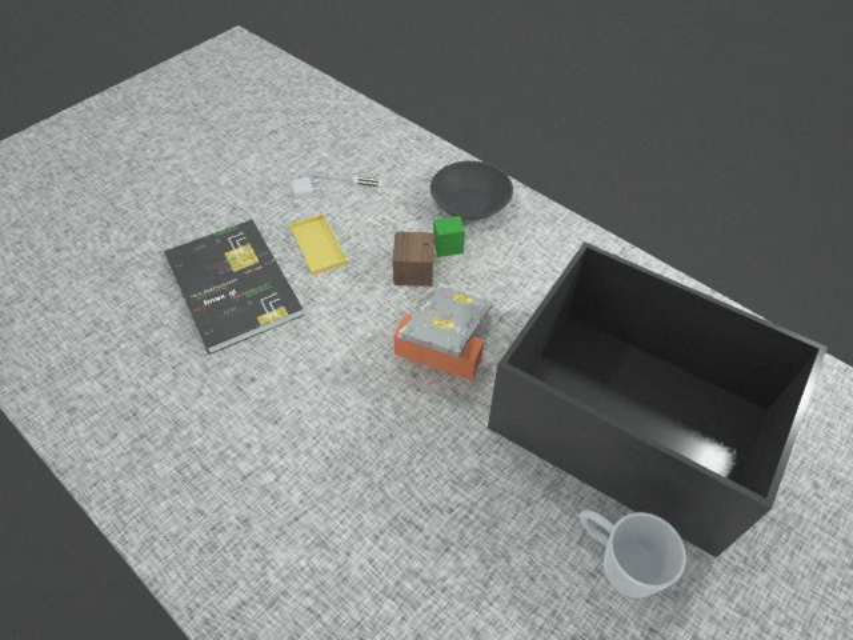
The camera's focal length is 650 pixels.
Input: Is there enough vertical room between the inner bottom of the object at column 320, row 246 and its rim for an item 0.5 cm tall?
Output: yes
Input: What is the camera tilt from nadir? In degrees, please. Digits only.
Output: 37
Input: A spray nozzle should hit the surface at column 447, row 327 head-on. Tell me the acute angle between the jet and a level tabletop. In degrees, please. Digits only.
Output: 64
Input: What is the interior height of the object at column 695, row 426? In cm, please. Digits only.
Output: 14.3
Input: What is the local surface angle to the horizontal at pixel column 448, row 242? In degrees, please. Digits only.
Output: 90
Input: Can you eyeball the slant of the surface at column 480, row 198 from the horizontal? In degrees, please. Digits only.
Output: 1
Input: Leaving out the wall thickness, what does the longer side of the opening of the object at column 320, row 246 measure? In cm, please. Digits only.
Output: 10.9
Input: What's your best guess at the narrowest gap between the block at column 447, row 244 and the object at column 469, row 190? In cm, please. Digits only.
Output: 1.5
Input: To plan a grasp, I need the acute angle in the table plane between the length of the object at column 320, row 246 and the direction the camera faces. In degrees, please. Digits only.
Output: 25
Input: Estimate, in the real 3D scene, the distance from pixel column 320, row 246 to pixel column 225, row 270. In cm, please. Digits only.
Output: 15.1
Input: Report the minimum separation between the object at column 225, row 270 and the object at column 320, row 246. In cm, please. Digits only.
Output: 4.0
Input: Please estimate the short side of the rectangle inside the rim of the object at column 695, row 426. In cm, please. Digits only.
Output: 21.3
